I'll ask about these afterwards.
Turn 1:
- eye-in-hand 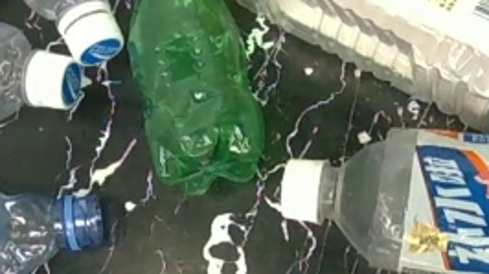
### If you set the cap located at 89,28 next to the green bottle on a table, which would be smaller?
The cap

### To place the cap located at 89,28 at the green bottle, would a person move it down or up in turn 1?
Down

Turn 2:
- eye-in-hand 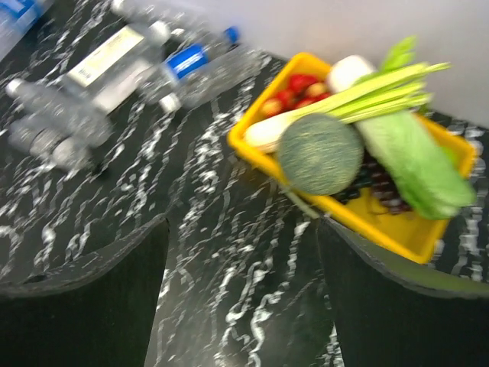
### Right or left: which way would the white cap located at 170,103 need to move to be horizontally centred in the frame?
Right

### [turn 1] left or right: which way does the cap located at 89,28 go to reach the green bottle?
Right

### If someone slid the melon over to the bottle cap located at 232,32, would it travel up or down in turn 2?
Up

